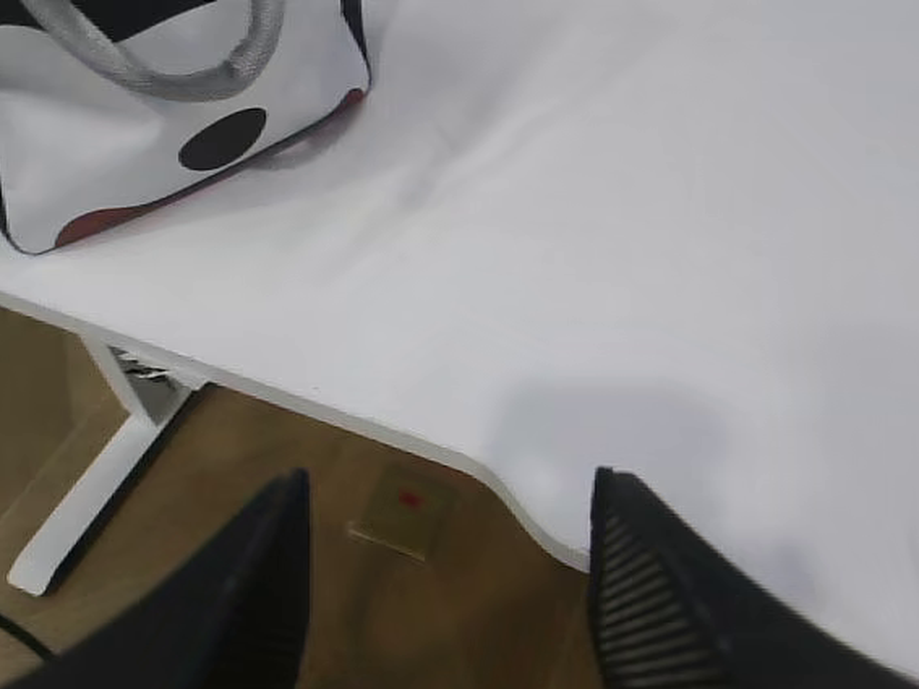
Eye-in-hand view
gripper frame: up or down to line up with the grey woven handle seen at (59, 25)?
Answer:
Up
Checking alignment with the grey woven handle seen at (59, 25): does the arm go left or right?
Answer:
Left
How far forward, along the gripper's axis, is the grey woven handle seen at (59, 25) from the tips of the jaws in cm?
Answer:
Around 26 cm
